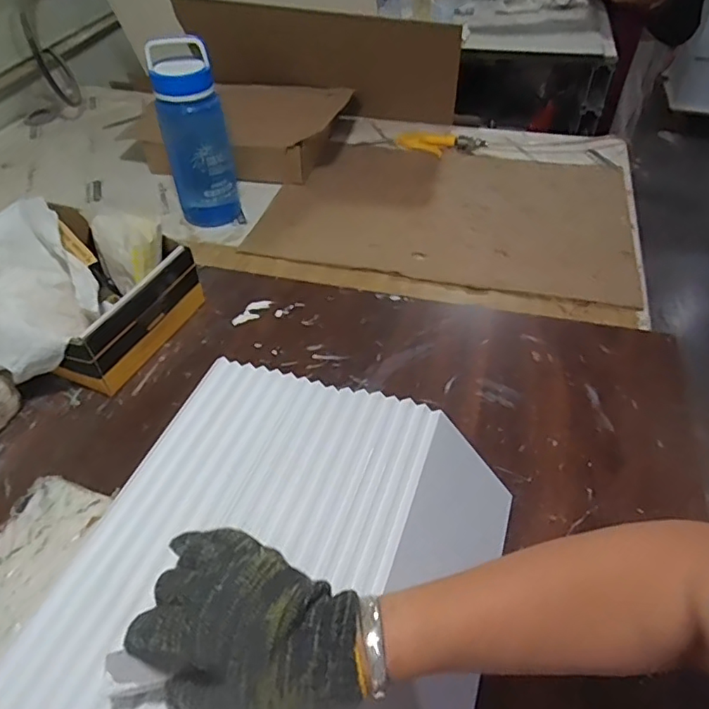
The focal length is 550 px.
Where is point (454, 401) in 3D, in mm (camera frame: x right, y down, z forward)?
(123, 58, 678)

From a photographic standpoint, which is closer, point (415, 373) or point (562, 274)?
point (415, 373)

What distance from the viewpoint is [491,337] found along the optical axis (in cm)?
74.9

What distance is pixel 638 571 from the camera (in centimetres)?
30.7

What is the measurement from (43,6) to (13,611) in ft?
4.931

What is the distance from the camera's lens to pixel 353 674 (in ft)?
1.036

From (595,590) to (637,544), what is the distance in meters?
0.037

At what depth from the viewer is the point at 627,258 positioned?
2.889 ft

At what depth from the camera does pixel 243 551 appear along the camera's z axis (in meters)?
0.360

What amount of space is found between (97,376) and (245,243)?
0.374 metres

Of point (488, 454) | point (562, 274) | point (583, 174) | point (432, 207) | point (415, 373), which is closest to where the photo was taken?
point (488, 454)

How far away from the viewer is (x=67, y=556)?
440 mm

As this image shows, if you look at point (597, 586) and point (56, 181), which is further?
point (56, 181)

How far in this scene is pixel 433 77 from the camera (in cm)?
114.3

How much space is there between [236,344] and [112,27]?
1.283m

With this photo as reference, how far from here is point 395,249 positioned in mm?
921

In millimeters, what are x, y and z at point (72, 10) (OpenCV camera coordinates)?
(-731, -894, 1427)

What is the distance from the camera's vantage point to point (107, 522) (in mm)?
458

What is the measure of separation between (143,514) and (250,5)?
112.0 cm

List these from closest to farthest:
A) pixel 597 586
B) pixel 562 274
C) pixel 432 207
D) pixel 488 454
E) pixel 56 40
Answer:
pixel 597 586
pixel 488 454
pixel 562 274
pixel 432 207
pixel 56 40

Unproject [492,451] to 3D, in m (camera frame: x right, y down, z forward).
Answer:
(0.156, 0.110, 0.623)

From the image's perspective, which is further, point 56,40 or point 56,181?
point 56,40

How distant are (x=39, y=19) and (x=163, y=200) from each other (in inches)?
29.14
